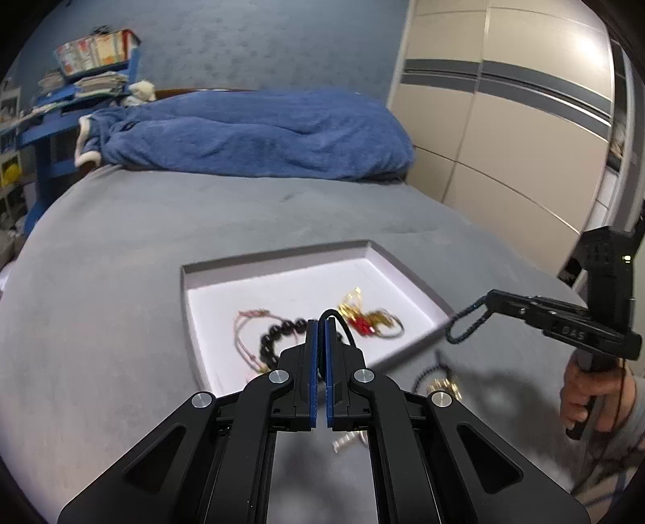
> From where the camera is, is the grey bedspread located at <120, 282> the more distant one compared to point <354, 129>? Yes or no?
no
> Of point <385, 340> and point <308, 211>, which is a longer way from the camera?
point <308, 211>
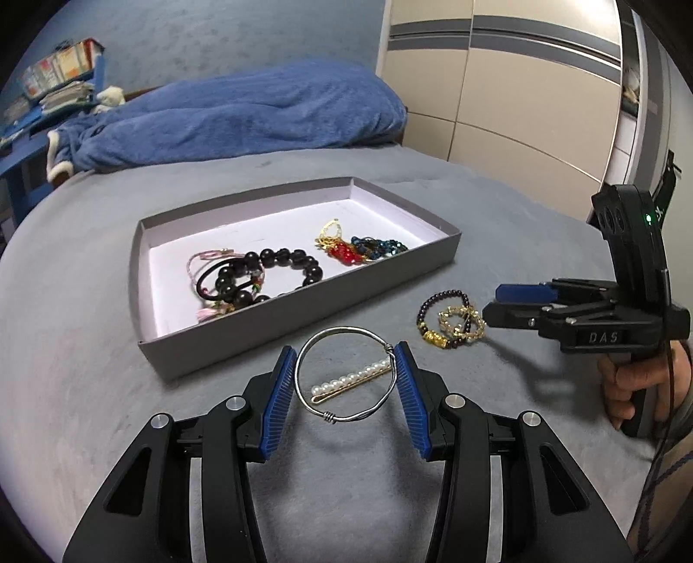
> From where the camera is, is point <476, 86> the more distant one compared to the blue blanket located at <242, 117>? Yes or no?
yes
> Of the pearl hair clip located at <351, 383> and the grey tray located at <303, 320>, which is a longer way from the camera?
the grey tray
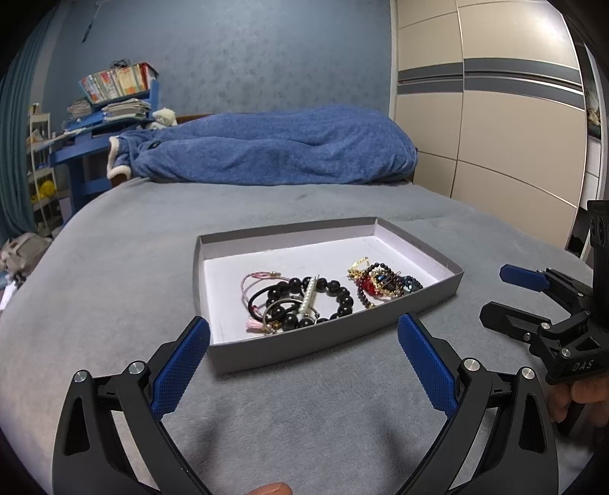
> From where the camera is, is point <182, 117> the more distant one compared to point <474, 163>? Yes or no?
yes
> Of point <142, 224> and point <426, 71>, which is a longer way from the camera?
point <426, 71>
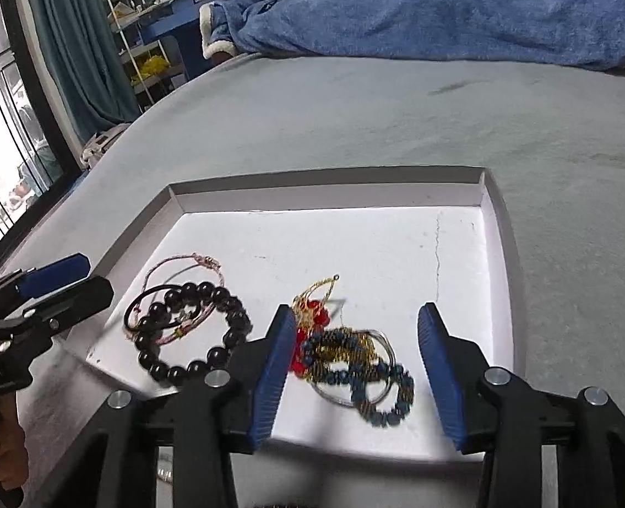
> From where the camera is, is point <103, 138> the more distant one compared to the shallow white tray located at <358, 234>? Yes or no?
yes
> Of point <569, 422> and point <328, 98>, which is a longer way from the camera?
point <328, 98>
